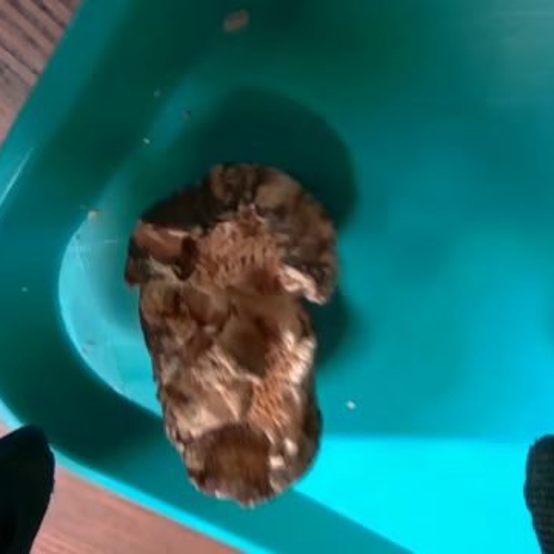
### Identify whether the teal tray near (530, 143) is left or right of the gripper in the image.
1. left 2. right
2

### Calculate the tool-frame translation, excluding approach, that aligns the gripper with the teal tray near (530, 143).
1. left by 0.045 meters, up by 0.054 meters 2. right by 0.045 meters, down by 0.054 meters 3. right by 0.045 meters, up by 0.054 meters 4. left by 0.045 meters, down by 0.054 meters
3

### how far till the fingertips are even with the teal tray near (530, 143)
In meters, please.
0.022 meters

